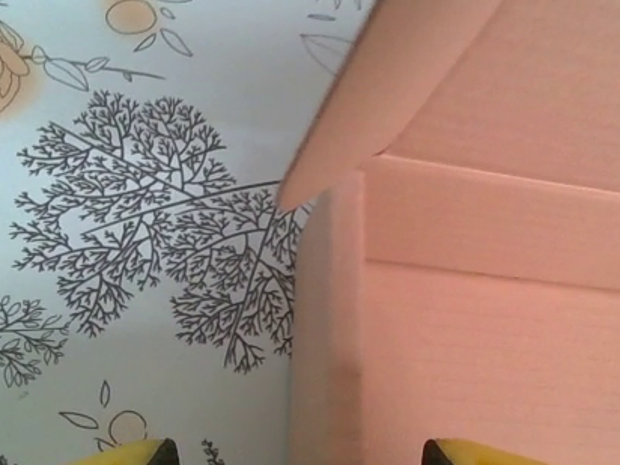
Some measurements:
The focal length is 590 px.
- ok so pixel 559,17 and pixel 459,221, which one is further away from the camera in this shot
= pixel 459,221
- Tell me the distance from the viewpoint to pixel 155,24. I need it in centimetres. Round it. Number only.
= 15
- How far is pixel 191,38 from where the picture was taken? I need it in centimetres. Round it. Number only.
= 15
- camera to pixel 169,274 distance pls
I need it in centimetres. Round it. Number only.
= 13
